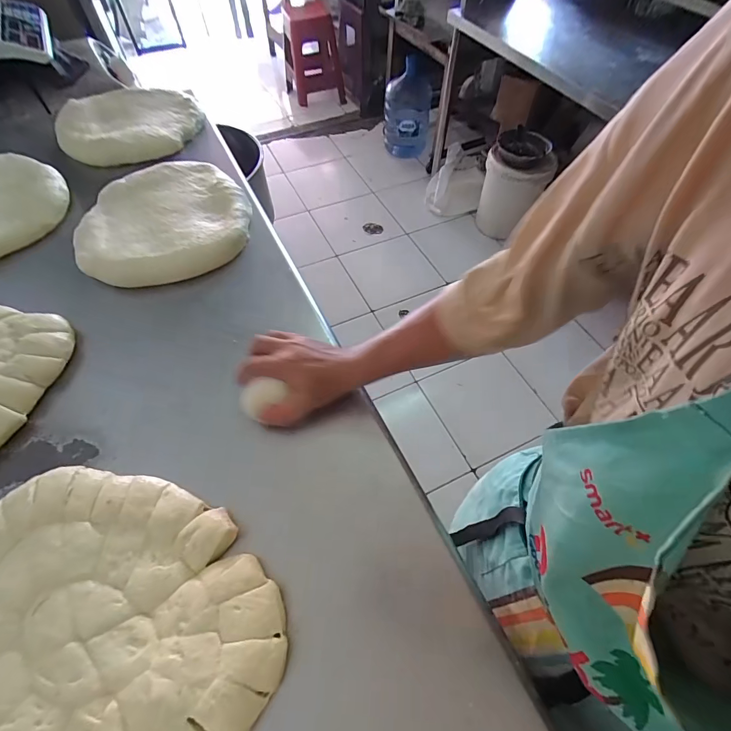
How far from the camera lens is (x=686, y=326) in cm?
18.4

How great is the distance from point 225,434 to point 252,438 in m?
0.03

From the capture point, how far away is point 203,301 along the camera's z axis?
1.937ft

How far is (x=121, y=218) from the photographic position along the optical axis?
636 millimetres

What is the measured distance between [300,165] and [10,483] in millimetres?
2399

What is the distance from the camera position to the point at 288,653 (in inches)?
13.92

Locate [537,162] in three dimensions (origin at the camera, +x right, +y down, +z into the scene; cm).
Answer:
(79.5, -94.0, 178.0)

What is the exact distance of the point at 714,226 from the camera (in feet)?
0.55

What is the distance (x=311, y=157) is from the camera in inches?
96.38

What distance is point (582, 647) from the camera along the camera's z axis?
0.914 ft

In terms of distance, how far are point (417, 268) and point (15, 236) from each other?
1.61 m

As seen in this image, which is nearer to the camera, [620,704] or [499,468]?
[620,704]

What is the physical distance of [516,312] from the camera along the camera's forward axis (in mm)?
346

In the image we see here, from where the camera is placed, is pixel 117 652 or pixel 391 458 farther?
pixel 391 458

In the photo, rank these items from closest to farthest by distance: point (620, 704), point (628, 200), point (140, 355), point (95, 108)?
point (628, 200), point (620, 704), point (140, 355), point (95, 108)

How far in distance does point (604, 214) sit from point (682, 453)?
0.14 meters

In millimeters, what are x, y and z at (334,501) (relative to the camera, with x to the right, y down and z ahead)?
(-36, 157, 442)

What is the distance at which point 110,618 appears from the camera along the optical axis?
0.35 m

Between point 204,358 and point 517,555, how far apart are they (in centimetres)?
47.0

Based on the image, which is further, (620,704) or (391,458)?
(391,458)

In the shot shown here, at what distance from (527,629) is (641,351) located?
379mm

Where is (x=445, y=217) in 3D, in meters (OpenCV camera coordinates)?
(0.457, -0.849, 2.207)

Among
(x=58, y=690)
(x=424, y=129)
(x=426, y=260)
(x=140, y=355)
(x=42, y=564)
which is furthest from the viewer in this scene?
(x=424, y=129)
